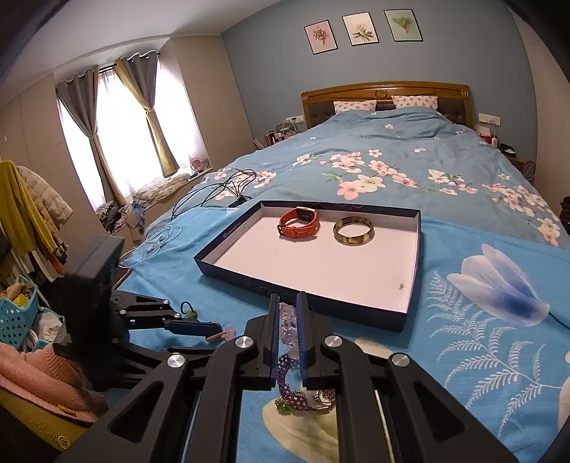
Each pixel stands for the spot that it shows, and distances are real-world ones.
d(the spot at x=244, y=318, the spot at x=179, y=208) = 37 inches
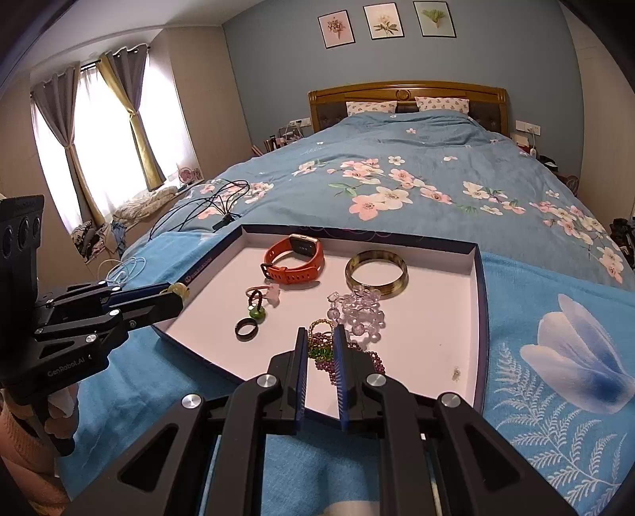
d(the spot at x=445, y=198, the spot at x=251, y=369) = 22 inches
